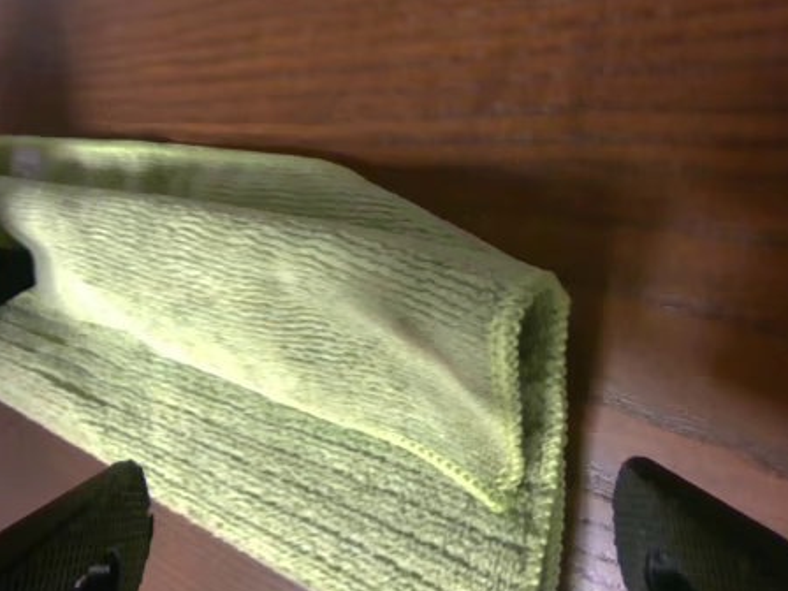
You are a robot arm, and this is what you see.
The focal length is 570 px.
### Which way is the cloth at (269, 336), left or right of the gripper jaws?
Left

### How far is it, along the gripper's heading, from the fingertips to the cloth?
About 61 mm

